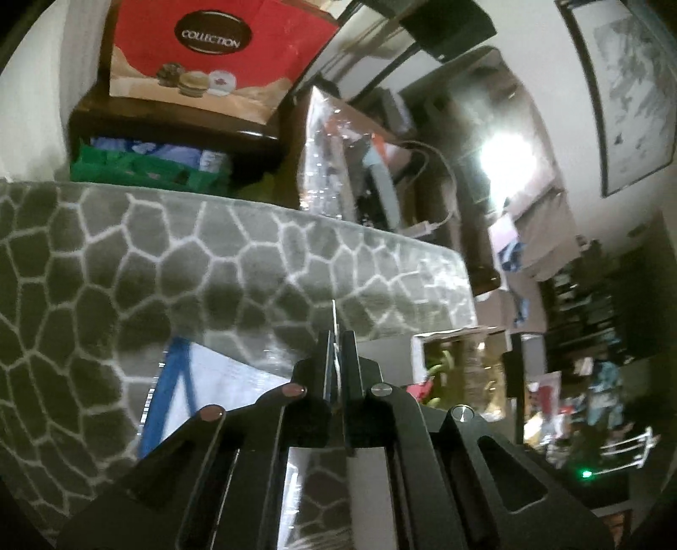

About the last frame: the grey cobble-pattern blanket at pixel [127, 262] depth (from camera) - 0.105 m
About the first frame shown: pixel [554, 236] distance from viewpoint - 1.144 m
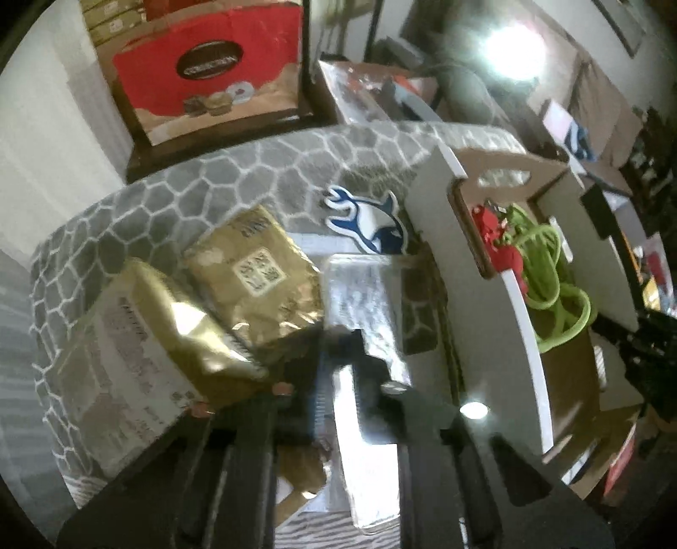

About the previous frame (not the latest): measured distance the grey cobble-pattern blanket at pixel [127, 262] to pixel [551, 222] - 1.611 m
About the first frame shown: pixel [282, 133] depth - 0.459 m
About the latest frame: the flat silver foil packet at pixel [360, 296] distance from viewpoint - 0.153 m
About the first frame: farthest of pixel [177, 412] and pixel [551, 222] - pixel [551, 222]
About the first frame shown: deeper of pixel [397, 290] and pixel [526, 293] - pixel [526, 293]
